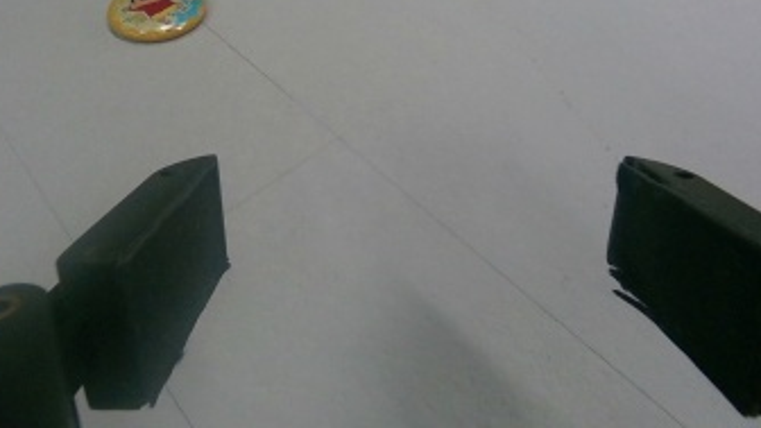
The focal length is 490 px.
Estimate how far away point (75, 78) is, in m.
0.205
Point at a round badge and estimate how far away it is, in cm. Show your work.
Position in the image: (159, 10)
Opposite edges: (107, 15), (204, 5)
Span in the image = √((204 − 107)² + (15 − 5)²) = 98 px
Physical span ≈ 4.3 cm
Depth = focal length × physical span / span in the image = 490 × 4.3 / 98 = 21.5 cm
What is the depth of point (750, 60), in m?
0.229
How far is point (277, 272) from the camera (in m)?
0.154
